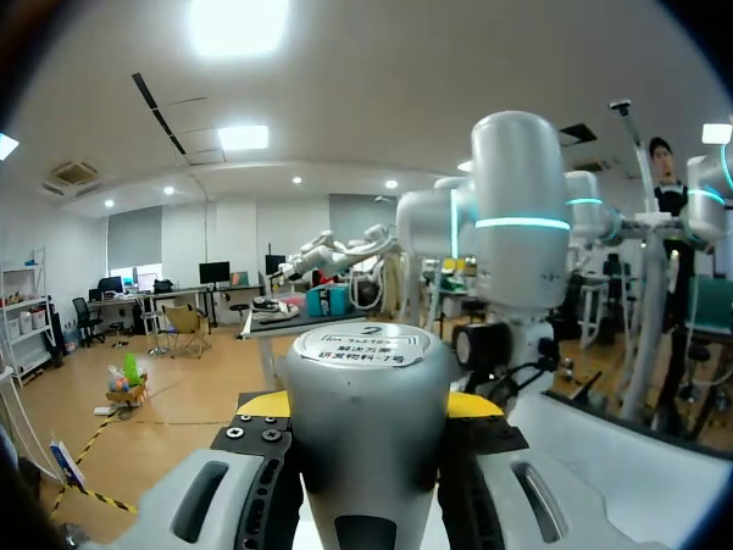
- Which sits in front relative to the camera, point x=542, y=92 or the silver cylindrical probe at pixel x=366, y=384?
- The silver cylindrical probe at pixel x=366, y=384 is closer.
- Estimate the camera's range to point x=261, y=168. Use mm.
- Looks like 3439 millimetres.
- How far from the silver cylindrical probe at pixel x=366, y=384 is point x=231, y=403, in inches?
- I get 89.3 inches.
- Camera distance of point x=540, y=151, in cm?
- Roughly 17.0 centimetres.
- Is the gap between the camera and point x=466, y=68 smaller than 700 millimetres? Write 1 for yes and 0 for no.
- 0
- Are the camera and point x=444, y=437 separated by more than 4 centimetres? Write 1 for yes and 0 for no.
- 1
